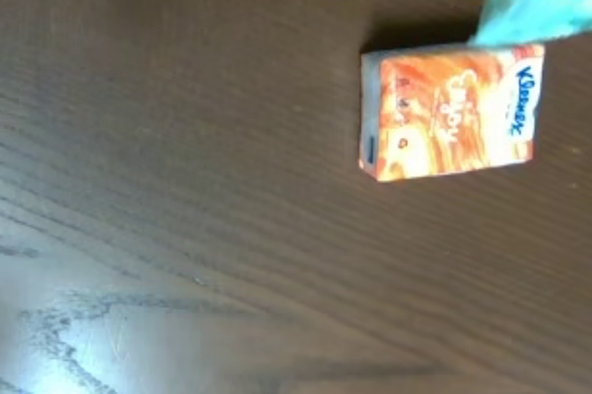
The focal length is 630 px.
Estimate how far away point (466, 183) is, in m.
0.30
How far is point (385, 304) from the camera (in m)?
0.32
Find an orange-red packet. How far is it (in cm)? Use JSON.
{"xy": [448, 97], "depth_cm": 25.8}
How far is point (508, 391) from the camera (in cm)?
34.5
